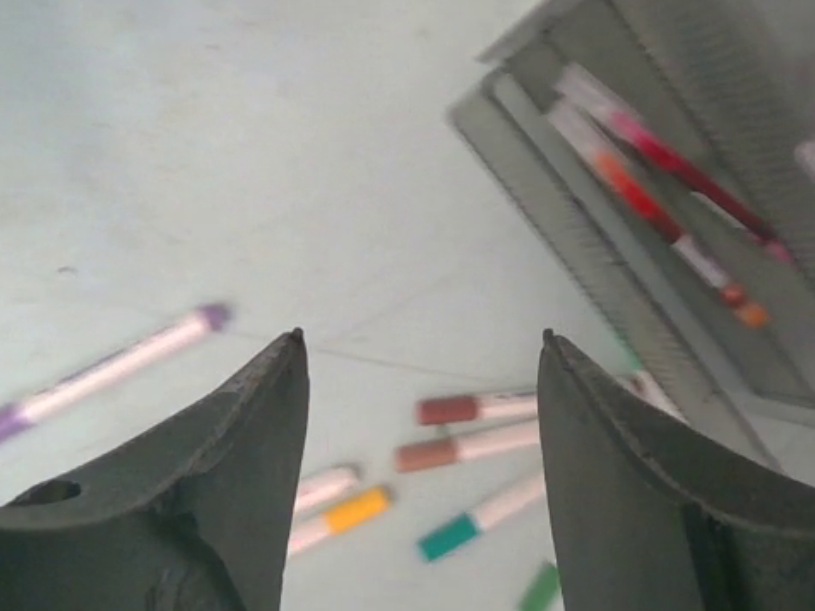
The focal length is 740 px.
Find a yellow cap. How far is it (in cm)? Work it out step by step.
Location: (367, 505)
Opposite edges: (327, 525), (388, 494)
Apparent size = √((388 - 327)² + (525 - 494)²) = 68 px
True size ≈ 3.2 cm
Depth = focal length · true size / apparent size = 740 · 3.2 / 68 = 34.8 cm
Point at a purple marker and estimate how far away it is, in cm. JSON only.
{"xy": [17, 415], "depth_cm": 31.7}
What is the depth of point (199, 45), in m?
0.35
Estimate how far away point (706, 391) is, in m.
0.31
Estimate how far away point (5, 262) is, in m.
0.32
